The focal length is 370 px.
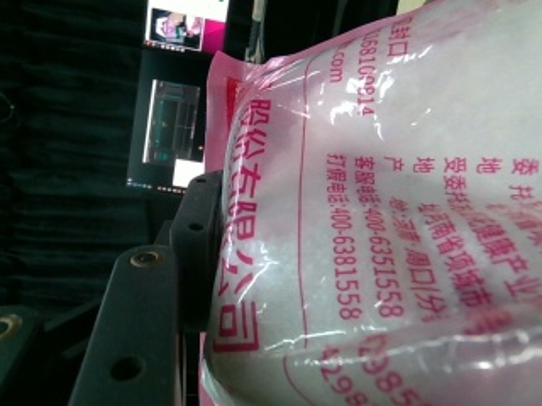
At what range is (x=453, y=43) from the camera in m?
0.106

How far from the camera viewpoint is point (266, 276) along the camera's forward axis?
7.8cm

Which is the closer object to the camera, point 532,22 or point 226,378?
point 226,378

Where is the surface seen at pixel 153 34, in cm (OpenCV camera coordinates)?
(-50.8, -72.7, 154.9)

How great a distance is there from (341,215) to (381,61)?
5.5 centimetres

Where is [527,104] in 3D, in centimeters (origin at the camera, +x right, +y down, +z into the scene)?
(6.6, -2.6, 9.7)

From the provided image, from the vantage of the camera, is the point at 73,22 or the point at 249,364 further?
the point at 73,22

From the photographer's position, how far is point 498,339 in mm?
64

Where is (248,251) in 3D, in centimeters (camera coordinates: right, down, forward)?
(-0.5, 1.1, 8.1)

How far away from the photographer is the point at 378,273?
0.246ft

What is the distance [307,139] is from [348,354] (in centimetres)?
6.2

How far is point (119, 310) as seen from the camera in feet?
0.203

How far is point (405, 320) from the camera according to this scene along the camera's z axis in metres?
0.069

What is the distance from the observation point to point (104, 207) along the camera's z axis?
1.855m

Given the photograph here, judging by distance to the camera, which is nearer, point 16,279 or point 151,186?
point 151,186

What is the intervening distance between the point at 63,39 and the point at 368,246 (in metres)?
2.092

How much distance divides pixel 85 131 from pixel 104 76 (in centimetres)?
28.4

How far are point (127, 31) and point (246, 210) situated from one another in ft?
6.450

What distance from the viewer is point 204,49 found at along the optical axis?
1.571 m

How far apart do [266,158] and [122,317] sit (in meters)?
0.053

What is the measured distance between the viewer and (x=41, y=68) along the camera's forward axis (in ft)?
5.667

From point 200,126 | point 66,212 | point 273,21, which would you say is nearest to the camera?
point 273,21

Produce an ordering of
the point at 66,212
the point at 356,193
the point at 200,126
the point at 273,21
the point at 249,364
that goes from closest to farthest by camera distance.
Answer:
the point at 249,364 → the point at 356,193 → the point at 273,21 → the point at 200,126 → the point at 66,212
